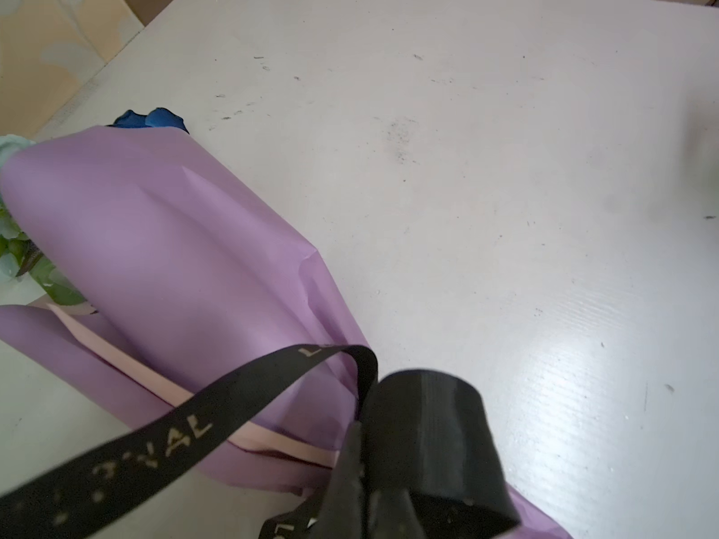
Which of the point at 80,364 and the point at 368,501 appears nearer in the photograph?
the point at 368,501

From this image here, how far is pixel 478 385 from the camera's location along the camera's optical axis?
0.21 meters

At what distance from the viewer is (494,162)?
10.90 inches

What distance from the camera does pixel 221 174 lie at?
18.7 centimetres

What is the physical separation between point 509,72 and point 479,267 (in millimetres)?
225

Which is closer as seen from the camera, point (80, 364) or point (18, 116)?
point (80, 364)

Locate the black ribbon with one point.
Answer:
(172, 448)

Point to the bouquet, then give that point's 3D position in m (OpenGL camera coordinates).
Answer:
[172,243], at (-0.085, 0.011, -0.140)

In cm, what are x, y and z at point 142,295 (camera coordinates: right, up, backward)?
(-9.4, -1.1, -13.4)

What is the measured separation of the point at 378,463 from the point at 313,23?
474 millimetres

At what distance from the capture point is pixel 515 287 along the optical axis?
230mm

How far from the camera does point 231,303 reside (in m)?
0.14

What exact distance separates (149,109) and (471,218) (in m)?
0.38

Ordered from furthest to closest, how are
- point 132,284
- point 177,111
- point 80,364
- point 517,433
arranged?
point 177,111
point 517,433
point 80,364
point 132,284

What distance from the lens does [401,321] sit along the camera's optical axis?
0.23 m

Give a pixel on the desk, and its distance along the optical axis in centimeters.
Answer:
(545,210), 25.2 centimeters

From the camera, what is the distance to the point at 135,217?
0.447 ft

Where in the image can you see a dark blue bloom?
(153, 119)

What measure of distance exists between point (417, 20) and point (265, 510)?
1.600ft

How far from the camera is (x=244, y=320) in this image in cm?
14.4

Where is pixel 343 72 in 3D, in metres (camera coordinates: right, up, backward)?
(-0.018, 0.213, -0.349)
